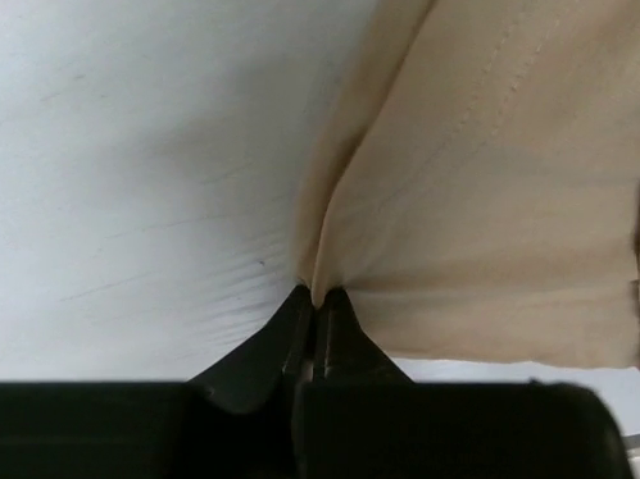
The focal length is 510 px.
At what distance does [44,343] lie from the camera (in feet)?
0.535

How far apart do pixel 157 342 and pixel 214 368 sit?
8.5cm

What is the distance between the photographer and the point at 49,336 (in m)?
0.159

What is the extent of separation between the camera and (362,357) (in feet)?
0.297

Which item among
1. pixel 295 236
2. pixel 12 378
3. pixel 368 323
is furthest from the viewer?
pixel 12 378

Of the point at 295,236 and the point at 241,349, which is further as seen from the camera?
the point at 295,236

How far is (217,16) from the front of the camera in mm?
86

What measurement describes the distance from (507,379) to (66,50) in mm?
185

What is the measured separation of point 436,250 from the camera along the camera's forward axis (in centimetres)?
13.2

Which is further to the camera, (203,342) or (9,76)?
(203,342)

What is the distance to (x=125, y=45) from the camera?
0.089 metres

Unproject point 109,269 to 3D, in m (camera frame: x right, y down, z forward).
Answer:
(-0.056, 0.008, 0.136)

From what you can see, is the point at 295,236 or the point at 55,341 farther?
the point at 55,341

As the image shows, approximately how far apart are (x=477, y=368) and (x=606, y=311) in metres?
0.048

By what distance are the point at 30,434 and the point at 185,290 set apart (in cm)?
11.3

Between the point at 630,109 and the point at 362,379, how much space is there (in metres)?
0.079

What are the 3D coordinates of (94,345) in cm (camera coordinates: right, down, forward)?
(-7.3, 3.4, 16.4)

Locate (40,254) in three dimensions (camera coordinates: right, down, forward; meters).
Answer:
(-0.071, 0.004, 0.130)

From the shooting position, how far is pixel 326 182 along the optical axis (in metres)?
0.115

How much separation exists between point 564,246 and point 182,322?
0.372 ft

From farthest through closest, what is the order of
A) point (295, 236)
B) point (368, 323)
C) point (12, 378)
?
point (12, 378) > point (368, 323) > point (295, 236)

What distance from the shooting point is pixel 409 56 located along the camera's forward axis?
95 millimetres

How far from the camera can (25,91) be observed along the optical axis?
0.095m
